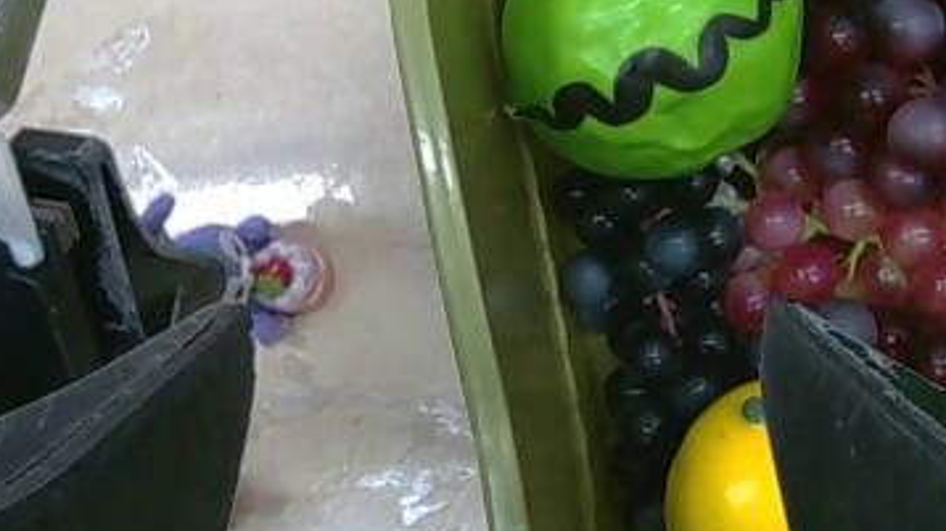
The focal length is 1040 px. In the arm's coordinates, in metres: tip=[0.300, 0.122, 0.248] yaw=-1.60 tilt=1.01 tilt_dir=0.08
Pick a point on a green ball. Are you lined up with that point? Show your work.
Green ball: at (654, 25)
Where the gripper would land if lowered vertically: (603, 329)
Offset right in the picture ≈ 0.020 m
Offset up in the picture ≈ 0.072 m
Picture right, in the arm's axes = (cos(yaw), sin(yaw)) = (cos(-1.60), sin(-1.60)) = (-0.029, -1.000)
Picture up, in the arm's axes = (-sin(yaw), cos(yaw)) = (1.000, -0.029)
Move = offset right · picture right + offset up · picture up = 0.020 · (-0.029, -1.000) + 0.072 · (1.000, -0.029) = (0.071, -0.022) m
Goal = tip + move = (0.300, 0.122) + (0.071, -0.022) = (0.371, 0.100) m
Distance to move = √(0.071² + (-0.022)²) = 0.074 m
Lined up (within 0.02 m)? 0.074 ≥ 0.02, so no
